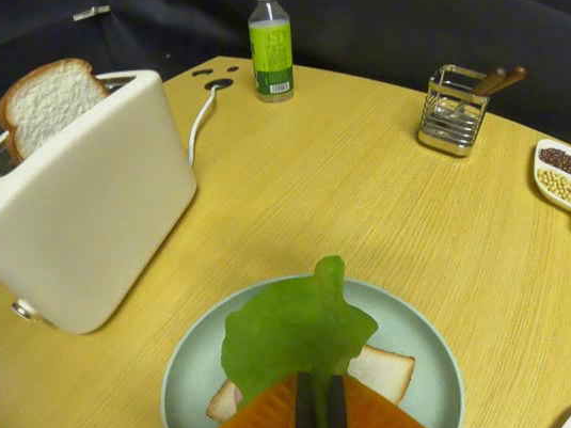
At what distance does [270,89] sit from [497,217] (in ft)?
1.294

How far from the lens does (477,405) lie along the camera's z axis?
0.639 feet

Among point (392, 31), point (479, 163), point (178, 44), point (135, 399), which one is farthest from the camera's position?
point (178, 44)

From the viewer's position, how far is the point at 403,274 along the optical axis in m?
0.292

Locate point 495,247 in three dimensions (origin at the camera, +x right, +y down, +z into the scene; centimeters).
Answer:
(20.7, 3.5, 30.0)

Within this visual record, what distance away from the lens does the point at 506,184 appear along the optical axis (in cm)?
36.4

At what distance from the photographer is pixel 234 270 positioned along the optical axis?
313 mm

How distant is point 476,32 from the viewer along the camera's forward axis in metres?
0.443

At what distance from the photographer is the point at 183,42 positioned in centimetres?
80.1

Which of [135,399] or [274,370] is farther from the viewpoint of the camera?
[135,399]

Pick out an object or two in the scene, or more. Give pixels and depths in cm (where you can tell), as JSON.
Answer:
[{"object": "toaster", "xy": [77, 200], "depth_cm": 21.8}, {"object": "green leaf", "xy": [297, 333]}, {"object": "plate", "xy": [189, 374], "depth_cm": 21.9}]

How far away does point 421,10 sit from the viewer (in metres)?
0.469

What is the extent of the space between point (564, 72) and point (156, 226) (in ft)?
2.108

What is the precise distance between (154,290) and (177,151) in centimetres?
15.2

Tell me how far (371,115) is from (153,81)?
338mm

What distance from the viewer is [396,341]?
23.5 centimetres

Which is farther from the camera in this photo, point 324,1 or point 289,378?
point 324,1

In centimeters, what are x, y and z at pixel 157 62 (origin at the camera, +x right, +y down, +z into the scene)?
(-38.5, -51.1, 89.1)
